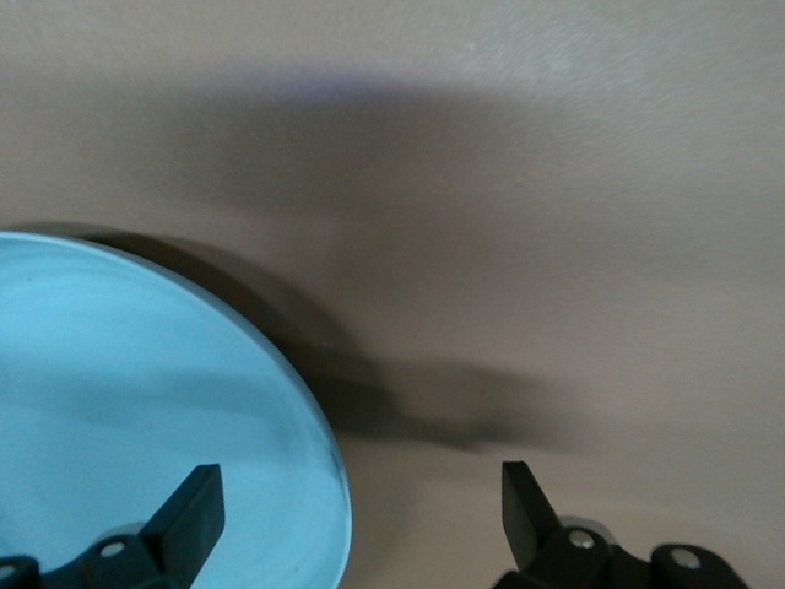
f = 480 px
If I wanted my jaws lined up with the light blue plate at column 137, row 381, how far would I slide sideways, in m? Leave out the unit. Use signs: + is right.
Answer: -0.085
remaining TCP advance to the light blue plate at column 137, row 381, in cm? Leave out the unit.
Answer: 1.7
